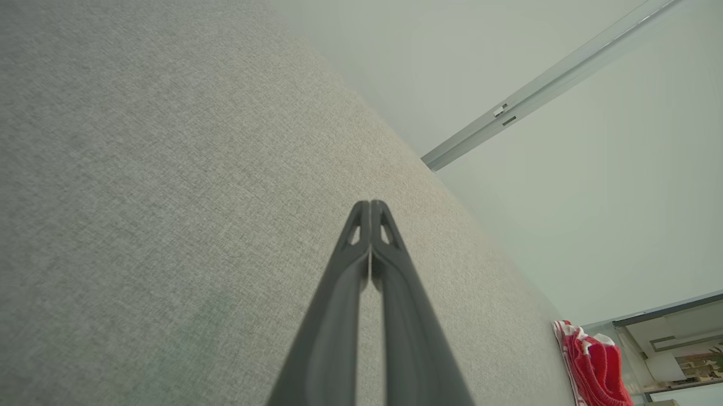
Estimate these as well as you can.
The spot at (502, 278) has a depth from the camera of 42.5 cm.
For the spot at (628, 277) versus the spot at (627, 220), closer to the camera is the spot at (627, 220).
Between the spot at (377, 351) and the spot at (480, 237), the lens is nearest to the spot at (377, 351).
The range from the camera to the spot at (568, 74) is 61.7 cm.
